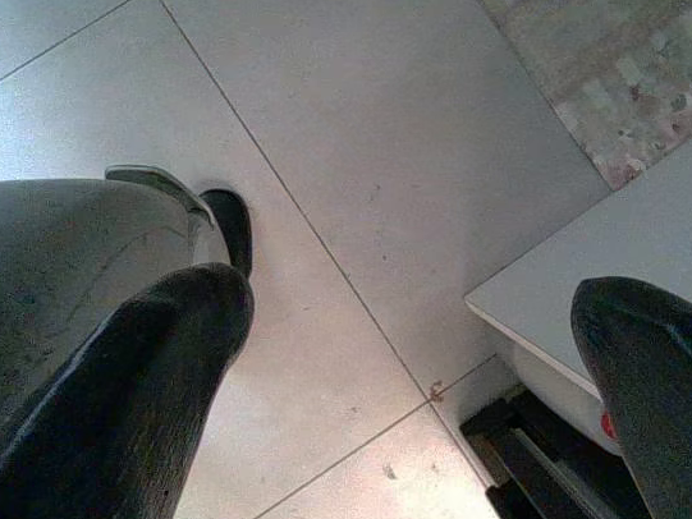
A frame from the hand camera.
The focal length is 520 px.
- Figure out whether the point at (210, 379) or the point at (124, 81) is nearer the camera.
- The point at (210, 379)
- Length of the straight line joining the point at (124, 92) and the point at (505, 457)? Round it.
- 23 inches
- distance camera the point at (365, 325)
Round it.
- 25 inches
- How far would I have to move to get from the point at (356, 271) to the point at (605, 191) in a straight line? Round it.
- 13 inches
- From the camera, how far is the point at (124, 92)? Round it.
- 22 inches
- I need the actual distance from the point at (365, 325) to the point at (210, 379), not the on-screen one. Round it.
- 21 inches
